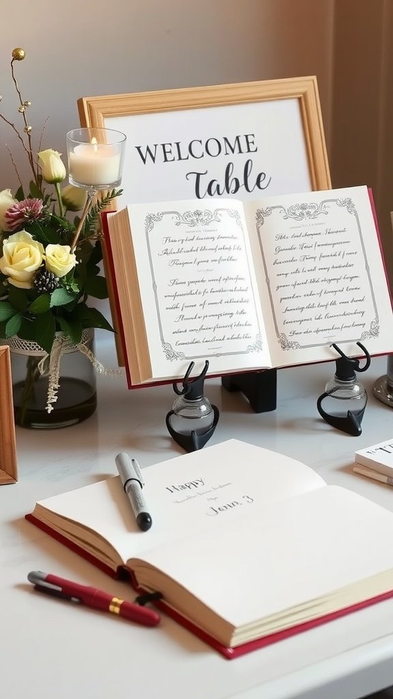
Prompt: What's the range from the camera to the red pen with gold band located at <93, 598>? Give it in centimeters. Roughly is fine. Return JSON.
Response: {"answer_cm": 115}

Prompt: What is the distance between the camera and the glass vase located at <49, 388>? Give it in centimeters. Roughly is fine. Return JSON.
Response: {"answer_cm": 142}

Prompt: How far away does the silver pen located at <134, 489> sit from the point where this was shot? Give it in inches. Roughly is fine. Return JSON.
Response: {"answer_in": 50}

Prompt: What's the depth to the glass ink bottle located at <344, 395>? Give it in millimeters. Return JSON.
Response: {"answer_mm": 1478}

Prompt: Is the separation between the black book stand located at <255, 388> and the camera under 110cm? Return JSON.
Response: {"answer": false}

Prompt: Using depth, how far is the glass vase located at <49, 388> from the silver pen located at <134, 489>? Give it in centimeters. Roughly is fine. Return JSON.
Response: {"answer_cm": 20}

